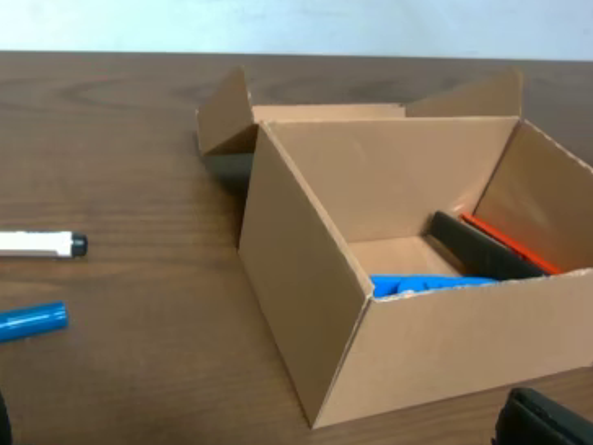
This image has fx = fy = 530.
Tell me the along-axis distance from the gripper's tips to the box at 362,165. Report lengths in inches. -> Roughly 10.0 inches.
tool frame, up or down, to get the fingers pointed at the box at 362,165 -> Down.
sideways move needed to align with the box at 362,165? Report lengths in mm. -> Right by 73 millimeters.
